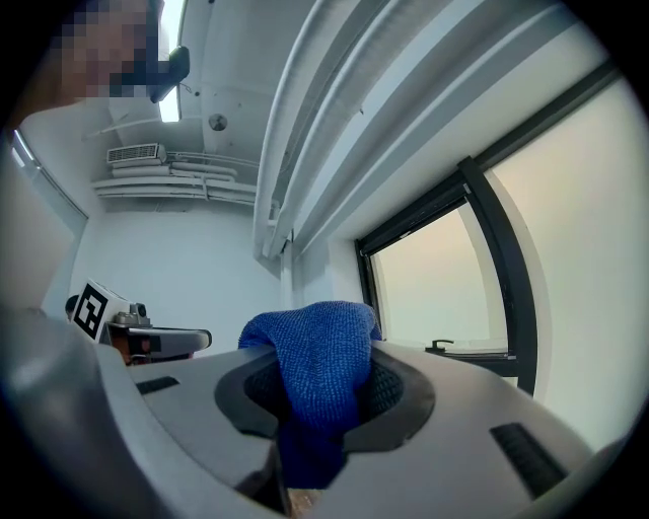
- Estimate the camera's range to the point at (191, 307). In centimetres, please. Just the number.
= 144.1
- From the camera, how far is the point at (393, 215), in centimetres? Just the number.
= 97.1
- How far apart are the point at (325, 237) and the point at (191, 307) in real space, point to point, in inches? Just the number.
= 70.0
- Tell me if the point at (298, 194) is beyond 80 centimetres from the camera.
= Yes
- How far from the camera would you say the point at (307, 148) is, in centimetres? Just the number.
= 67.5
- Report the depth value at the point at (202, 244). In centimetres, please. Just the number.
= 173.1
